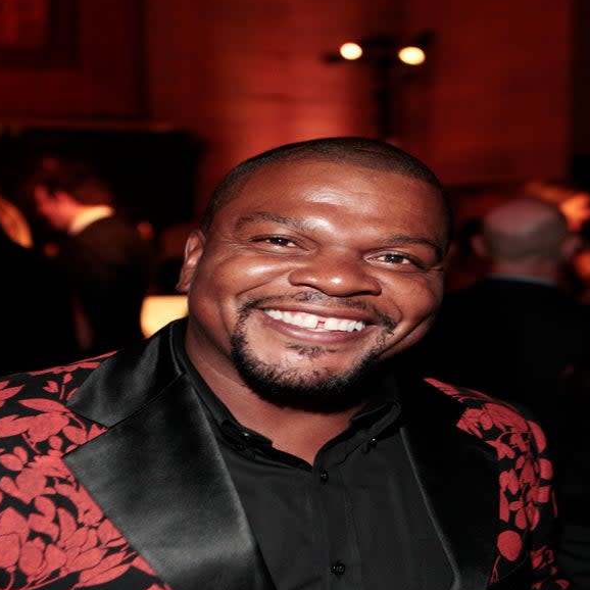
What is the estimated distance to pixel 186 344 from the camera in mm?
1561

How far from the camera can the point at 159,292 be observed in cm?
594

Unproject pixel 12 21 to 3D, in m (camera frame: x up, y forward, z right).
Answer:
(2.08, 8.77, -2.16)

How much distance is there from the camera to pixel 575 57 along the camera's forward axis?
768 centimetres

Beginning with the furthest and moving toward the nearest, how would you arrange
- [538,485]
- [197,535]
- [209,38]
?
1. [209,38]
2. [538,485]
3. [197,535]

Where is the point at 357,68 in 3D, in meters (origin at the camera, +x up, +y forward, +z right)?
(1.91, 9.68, 0.53)

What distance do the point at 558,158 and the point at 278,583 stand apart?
6.86 metres

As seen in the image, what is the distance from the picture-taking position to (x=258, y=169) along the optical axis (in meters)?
1.51

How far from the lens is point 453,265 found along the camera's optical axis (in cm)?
625

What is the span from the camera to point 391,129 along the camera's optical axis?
30.5 feet

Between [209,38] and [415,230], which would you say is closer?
[415,230]

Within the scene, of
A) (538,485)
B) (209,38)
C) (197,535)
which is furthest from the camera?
(209,38)

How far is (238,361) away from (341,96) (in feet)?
27.6

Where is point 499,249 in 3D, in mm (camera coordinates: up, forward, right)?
(130, 3275, 588)

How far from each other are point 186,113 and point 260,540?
8246 millimetres

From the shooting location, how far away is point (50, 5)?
8.83 m

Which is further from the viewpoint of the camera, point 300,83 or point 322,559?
point 300,83

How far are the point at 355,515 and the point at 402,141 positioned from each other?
859cm

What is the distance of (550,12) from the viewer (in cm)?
789

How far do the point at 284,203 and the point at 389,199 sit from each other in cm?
13

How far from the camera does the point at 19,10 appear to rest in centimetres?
872

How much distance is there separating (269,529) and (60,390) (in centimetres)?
32

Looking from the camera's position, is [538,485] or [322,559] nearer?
[322,559]
